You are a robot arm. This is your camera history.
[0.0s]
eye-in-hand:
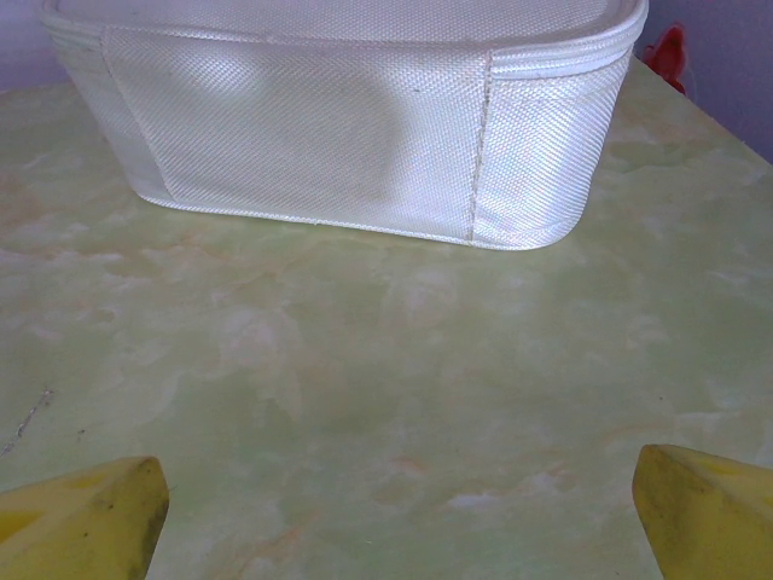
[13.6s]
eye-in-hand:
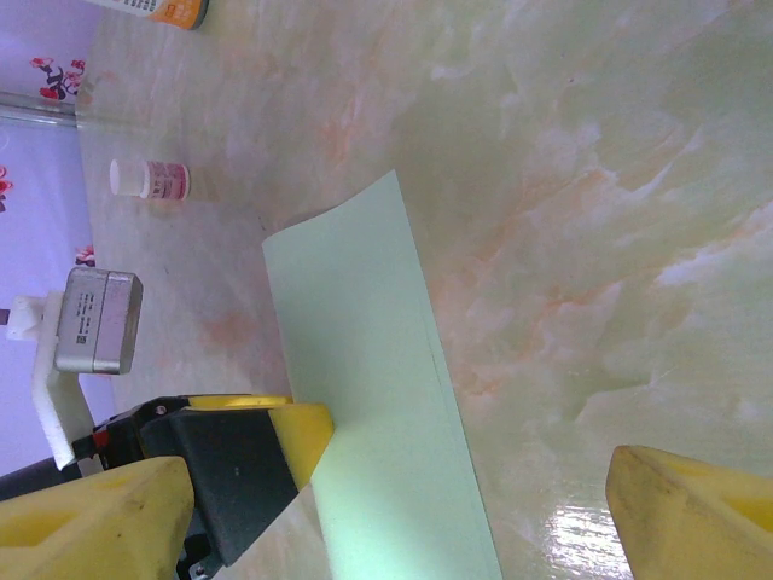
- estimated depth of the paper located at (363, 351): 222 mm
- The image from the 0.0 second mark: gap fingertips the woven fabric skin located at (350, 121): 138 mm
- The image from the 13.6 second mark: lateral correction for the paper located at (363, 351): left
